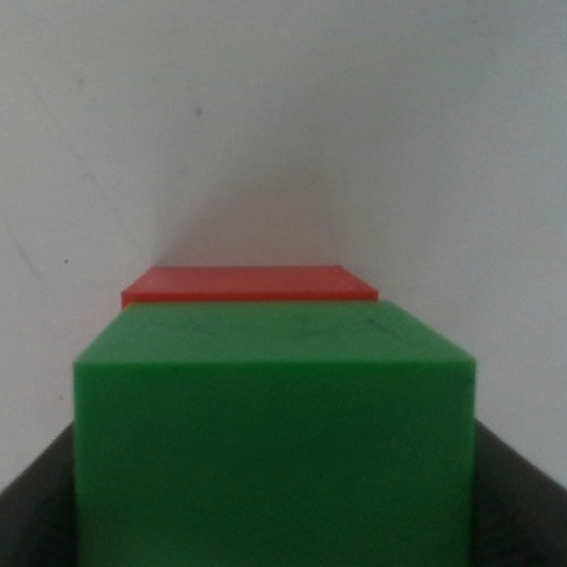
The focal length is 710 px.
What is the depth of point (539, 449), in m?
0.192
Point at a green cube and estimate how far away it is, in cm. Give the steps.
Location: (276, 415)
Edges: (76, 433), (473, 433)
Span in pixels = 473 - 76 = 397 px
Real span ≈ 5.2 cm
Depth = focal length × real span / span in pixels = 710 × 5.2 / 397 = 9.3 cm
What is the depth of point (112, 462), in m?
0.091
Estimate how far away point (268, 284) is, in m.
0.159
